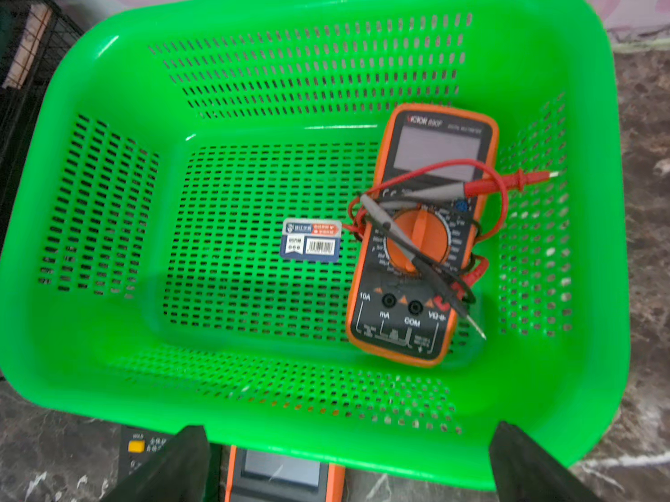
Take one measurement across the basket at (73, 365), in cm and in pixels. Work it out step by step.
Actual size ≈ 37.5 cm
Edge pixels: (4, 245), (625, 245)
Apparent size = 625 − 4 = 621 px
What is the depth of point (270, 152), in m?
0.293
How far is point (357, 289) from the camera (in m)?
0.218
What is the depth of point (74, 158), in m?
0.236
